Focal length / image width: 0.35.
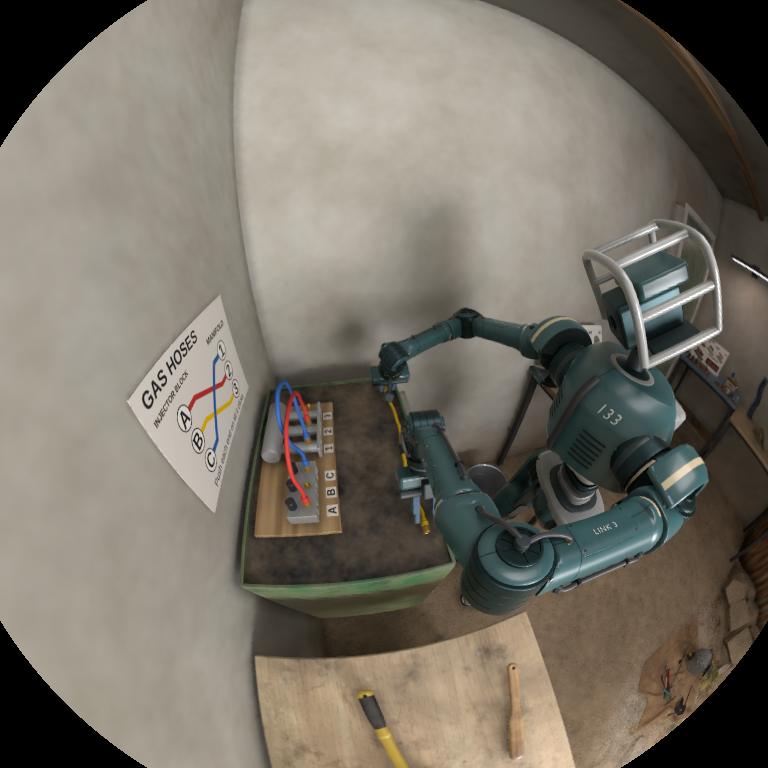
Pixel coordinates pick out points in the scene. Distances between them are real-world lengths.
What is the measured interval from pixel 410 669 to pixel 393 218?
4.046ft

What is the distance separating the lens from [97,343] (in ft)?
0.646

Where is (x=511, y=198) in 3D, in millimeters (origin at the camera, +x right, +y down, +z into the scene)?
(485, -706, 787)

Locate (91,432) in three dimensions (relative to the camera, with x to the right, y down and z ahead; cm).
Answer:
(-33.6, 5.6, 17.8)

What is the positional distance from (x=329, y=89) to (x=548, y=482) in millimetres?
1348

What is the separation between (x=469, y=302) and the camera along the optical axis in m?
1.041

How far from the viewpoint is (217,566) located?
37.9cm

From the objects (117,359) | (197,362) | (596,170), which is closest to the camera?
(117,359)

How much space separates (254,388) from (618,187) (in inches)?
74.17

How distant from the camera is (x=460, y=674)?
311 mm

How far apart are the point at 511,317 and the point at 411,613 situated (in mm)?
1528

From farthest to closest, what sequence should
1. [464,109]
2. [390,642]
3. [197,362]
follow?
[390,642] > [464,109] > [197,362]

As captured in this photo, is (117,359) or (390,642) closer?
(117,359)

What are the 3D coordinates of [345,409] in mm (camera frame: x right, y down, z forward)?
(-123, 82, 861)

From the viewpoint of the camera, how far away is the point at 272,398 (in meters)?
0.906

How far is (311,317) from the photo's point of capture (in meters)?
0.969

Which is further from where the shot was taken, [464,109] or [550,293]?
[550,293]

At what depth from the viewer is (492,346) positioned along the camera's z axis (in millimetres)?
1196

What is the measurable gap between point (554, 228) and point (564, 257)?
0.513 ft

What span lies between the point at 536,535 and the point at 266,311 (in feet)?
3.308

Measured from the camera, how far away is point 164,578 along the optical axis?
8.93 inches

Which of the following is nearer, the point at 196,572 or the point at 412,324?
the point at 196,572

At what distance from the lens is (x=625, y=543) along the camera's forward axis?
0.182 m
